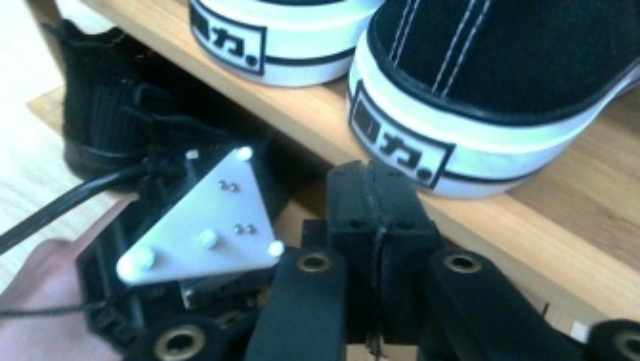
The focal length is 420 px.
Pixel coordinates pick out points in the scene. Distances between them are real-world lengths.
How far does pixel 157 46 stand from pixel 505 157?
13.0 centimetres

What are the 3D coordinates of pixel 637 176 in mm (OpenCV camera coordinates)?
(111, -1, 144)

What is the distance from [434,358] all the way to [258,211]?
119mm

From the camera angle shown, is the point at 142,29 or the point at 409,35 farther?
the point at 142,29

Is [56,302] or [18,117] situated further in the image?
[18,117]

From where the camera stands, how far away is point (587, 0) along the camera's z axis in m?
0.092

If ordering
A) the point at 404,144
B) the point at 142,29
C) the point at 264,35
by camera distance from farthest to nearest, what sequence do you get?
the point at 142,29
the point at 264,35
the point at 404,144

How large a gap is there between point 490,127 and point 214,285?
13.7cm

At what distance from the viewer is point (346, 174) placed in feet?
0.338

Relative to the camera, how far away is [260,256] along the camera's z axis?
0.550 feet

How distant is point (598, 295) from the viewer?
110 millimetres

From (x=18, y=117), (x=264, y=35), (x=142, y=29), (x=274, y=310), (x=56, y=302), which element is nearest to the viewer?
(x=274, y=310)

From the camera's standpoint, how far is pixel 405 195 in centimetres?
9.2

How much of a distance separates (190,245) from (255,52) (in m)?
0.069

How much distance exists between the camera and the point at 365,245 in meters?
0.080

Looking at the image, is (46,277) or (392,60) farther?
(46,277)

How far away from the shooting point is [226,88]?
147 millimetres

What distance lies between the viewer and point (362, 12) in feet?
0.418

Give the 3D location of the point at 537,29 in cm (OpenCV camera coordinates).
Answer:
(5.0, -3.5, 9.5)

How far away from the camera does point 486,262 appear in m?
0.073

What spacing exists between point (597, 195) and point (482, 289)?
97 millimetres

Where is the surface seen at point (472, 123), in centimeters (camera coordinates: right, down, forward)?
(3.9, -1.5, 10.5)

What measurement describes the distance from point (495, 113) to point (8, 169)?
373 mm
